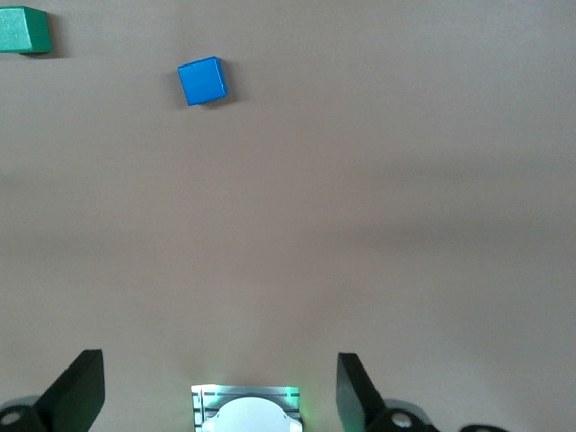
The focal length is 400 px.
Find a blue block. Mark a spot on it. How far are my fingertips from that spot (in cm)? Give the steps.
Where the fingertips would meet: pixel (225, 361), depth: about 16.4 cm
Blue block: pixel (203, 82), depth: about 49.2 cm
Forward = object depth - fingertip depth = 49.2 - 16.4 = 32.8 cm
Right of the fingertips: about -4.9 cm
Down from the fingertips: about -22.8 cm
Total distance = sqrt(forward^2 + right^2 + down^2) = sqrt(32.8^2 + (-4.9)^2 + (-22.8)^2) = 40.2 cm
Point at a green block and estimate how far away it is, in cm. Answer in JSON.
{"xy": [19, 29], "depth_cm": 46.9}
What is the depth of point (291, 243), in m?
0.61
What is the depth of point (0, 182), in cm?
59.3
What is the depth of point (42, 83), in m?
0.54
